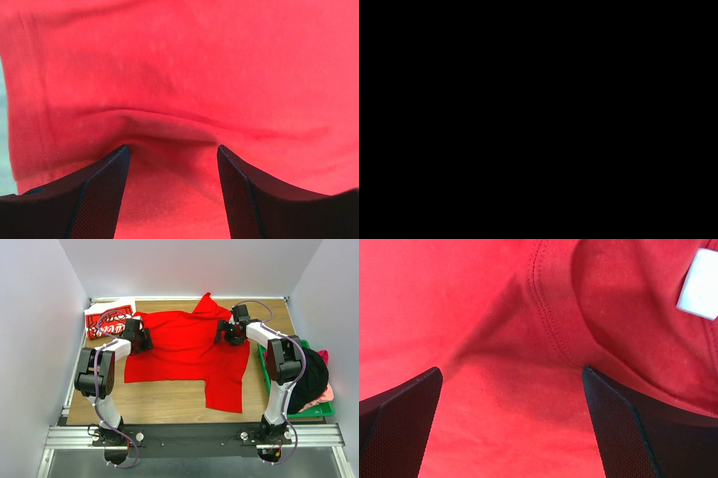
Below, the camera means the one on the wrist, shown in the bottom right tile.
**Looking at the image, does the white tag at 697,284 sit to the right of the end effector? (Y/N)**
Y

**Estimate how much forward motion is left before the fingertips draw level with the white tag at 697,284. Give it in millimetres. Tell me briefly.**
The white tag at 697,284: 10 millimeters.

